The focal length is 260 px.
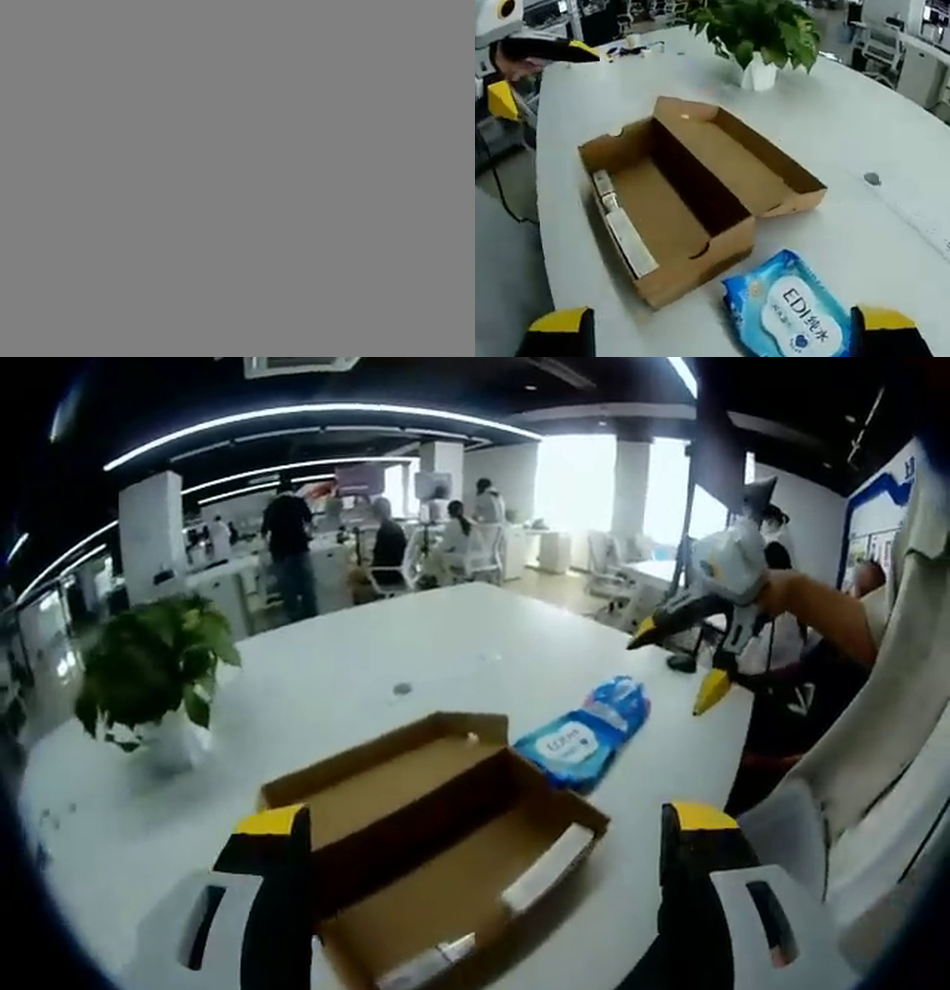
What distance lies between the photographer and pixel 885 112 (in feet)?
2.195

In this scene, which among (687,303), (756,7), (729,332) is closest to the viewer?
(729,332)

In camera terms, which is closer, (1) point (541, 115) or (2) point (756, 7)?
(2) point (756, 7)

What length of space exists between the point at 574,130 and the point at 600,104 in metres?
0.145

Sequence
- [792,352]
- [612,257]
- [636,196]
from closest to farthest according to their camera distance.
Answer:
[792,352] → [612,257] → [636,196]

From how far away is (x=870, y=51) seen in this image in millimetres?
2473

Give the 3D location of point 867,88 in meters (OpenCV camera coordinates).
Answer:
(0.562, -0.343, 0.805)

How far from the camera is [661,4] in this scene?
5.291 meters

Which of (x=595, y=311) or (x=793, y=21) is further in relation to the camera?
(x=793, y=21)

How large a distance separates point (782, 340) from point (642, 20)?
6.820 metres

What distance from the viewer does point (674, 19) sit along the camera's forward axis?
17.233 ft

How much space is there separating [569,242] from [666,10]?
637.5 centimetres

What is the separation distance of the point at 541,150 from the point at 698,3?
19.981 ft

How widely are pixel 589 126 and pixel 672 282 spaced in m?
0.534

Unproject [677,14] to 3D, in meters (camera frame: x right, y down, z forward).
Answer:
(-0.825, -3.808, 5.196)

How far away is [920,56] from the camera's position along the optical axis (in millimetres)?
1921

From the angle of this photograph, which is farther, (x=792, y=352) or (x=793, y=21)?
(x=793, y=21)

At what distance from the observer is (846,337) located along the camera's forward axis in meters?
0.227

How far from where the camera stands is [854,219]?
39.0 centimetres

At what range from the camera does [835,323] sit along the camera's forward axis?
0.240 meters

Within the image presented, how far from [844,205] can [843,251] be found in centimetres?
9.6

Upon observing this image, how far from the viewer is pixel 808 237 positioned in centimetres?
37.0

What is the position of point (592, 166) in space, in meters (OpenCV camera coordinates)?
(-0.222, -0.024, 0.452)
